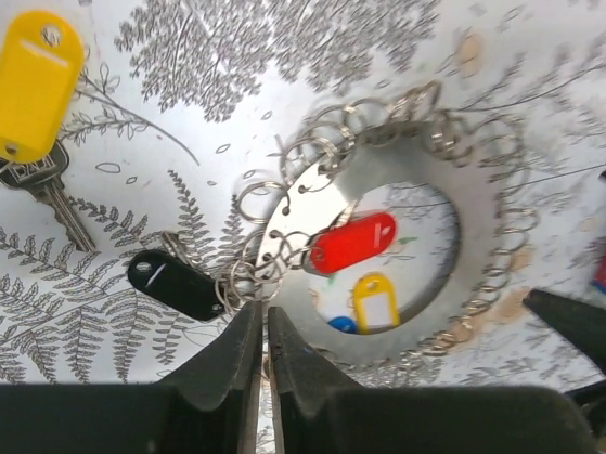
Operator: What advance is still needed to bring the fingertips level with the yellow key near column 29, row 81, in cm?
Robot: 4.7 cm.
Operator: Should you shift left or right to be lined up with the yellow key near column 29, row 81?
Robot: Left.
